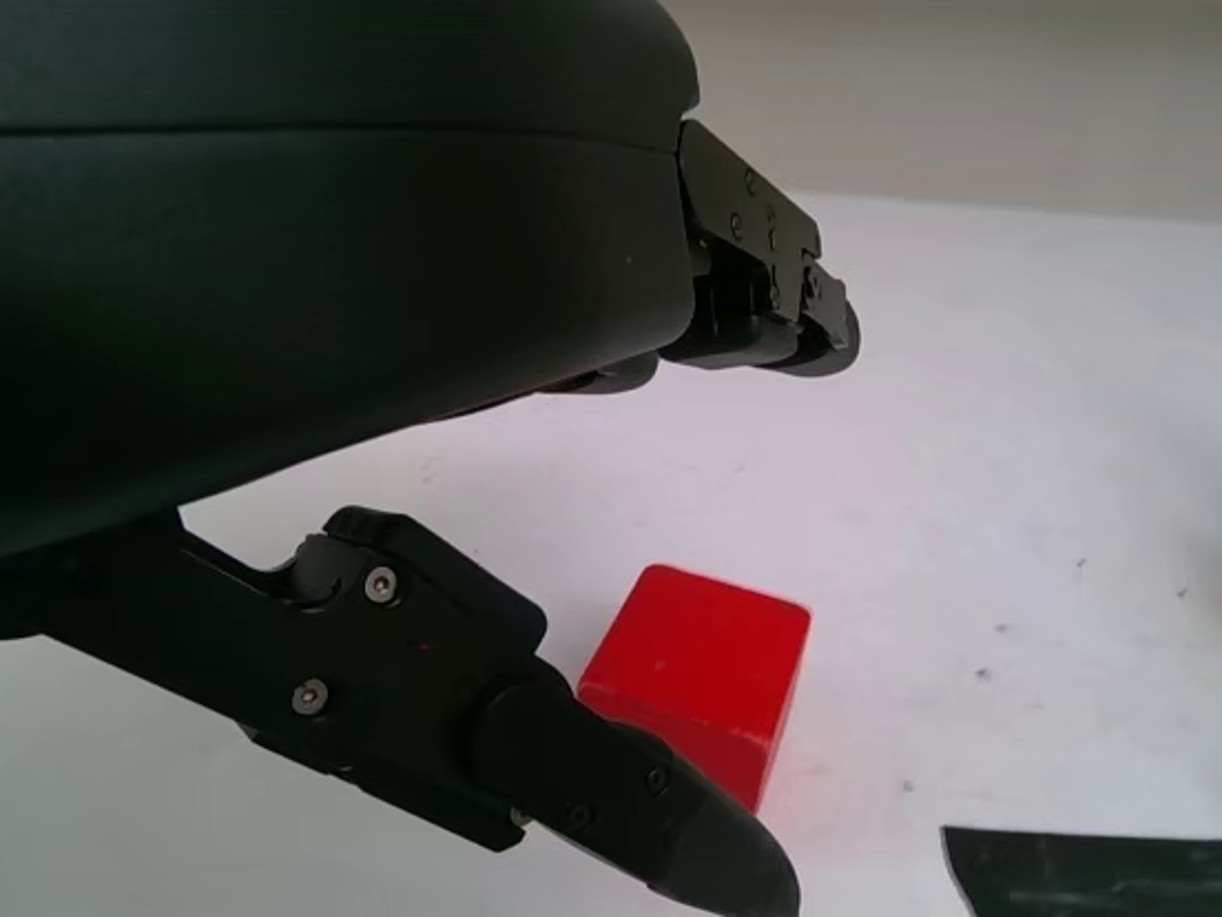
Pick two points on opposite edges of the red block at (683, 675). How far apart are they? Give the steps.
Real size ≈ 4.7 cm
Edge pixels: (600, 646), (786, 711)
Size in pixels = √((786 − 600)² + (711 − 646)²) = 197 px
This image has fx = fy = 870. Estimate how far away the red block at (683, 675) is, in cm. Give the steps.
Distance = focal length × real size / size in pixels = 870 × 4.7 / 197 = 20.8 cm
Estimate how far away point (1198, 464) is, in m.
0.33
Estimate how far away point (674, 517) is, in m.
0.31
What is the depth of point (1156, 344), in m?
0.40
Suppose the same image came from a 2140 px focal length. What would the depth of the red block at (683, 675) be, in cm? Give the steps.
Distance = focal length × real size / size in pixels = 2140 × 4.7 / 197 = 51.1 cm
